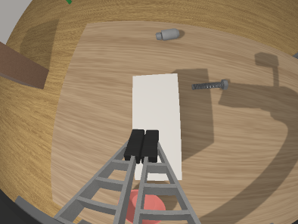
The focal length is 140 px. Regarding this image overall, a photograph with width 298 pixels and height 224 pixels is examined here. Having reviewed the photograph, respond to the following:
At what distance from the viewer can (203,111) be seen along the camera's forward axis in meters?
0.252

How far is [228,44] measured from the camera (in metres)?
0.256

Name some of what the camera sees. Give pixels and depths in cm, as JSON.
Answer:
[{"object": "block", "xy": [159, 116], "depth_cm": 17.7}, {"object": "plug", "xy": [168, 34], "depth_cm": 25.8}, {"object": "bolt", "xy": [205, 86], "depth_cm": 24.3}]

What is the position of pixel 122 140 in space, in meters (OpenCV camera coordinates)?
(-0.055, 0.058, 0.271)

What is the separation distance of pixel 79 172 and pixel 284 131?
504 mm

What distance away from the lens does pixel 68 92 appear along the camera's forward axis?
0.306m

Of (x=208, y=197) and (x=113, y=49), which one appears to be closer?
(x=208, y=197)

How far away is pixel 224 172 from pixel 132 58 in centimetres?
31.5

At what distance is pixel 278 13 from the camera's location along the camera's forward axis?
96.6 centimetres

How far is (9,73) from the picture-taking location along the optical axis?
818 mm

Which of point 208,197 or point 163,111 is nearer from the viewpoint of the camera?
point 163,111

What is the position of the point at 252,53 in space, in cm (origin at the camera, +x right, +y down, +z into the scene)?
(25.4, -14.0, 24.4)

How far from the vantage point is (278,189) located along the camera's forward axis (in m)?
0.195

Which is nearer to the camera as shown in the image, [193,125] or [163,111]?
[163,111]

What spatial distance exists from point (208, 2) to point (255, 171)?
5.809 feet

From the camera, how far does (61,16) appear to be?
150.0 cm

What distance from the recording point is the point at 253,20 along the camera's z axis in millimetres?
1033

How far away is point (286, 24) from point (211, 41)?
7.278 feet
